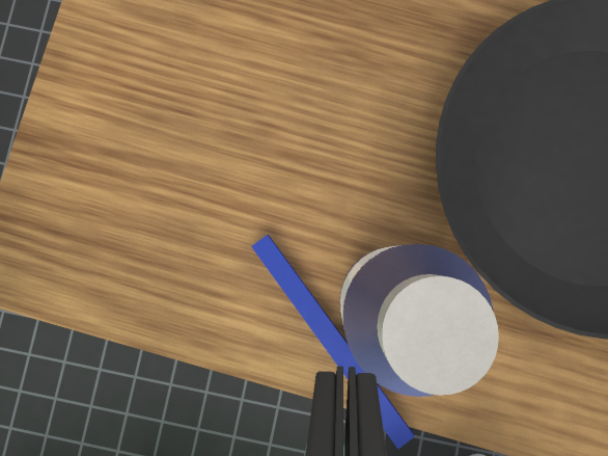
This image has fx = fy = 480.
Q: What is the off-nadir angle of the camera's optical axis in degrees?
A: 5 degrees
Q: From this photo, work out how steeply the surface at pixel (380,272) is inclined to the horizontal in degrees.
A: 60 degrees
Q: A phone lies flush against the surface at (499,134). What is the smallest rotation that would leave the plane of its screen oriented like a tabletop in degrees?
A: 0 degrees
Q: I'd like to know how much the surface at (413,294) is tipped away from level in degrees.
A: 0 degrees
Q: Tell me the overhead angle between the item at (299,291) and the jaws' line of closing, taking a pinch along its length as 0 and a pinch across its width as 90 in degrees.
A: 51 degrees
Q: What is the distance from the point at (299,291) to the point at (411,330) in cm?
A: 10 centimetres
